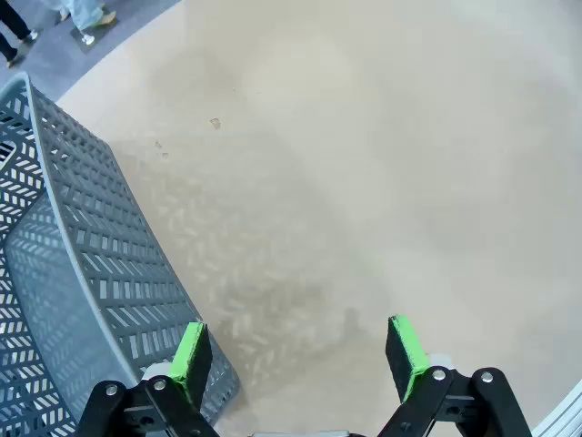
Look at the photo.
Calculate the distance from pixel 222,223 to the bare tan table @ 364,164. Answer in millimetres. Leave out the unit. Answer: 124
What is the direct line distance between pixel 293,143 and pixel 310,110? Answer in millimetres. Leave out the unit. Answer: 34
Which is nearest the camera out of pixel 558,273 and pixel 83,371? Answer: pixel 558,273
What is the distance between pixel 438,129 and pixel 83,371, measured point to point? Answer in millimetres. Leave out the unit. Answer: 403
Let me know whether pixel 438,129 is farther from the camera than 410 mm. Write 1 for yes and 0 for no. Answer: 0
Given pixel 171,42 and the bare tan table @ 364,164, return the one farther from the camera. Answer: pixel 171,42
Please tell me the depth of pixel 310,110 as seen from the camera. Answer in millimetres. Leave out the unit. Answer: 270
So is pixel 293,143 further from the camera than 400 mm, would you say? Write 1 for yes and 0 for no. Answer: 0
